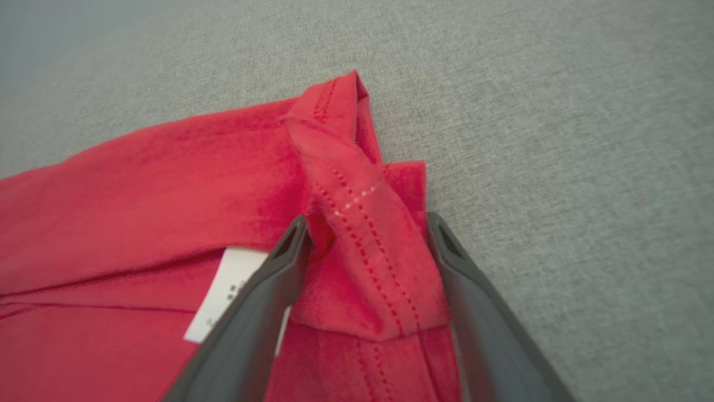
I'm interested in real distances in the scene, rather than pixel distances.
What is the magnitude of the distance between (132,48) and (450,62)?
0.254m

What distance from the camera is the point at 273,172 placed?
114 mm

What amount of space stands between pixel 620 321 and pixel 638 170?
0.051 metres

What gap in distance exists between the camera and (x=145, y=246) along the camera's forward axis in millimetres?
106

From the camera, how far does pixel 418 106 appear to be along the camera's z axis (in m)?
0.118

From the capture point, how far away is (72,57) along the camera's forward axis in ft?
0.864

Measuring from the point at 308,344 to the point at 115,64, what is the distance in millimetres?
264

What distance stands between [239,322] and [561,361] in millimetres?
83

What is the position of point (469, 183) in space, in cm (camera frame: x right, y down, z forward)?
(4.1, -0.6, 9.8)

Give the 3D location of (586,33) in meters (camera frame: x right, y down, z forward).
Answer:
(0.105, -0.076, 0.120)

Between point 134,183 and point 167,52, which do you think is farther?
point 167,52

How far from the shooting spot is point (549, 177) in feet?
0.305

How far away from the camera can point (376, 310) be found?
7.8 cm

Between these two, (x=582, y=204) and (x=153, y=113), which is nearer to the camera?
(x=582, y=204)

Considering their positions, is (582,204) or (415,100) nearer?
(582,204)

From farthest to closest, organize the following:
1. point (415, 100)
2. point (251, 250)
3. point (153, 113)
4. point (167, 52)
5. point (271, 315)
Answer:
1. point (167, 52)
2. point (153, 113)
3. point (415, 100)
4. point (251, 250)
5. point (271, 315)

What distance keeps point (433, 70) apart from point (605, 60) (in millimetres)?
71

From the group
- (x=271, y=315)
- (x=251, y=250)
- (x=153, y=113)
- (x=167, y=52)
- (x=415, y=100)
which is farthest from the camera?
(x=167, y=52)

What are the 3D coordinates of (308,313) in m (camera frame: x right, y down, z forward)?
(-0.015, 0.035, 0.084)

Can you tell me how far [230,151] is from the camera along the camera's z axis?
0.123 meters

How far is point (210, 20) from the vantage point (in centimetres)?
20.6

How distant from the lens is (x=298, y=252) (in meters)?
0.086

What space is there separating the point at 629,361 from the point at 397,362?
5.9 centimetres
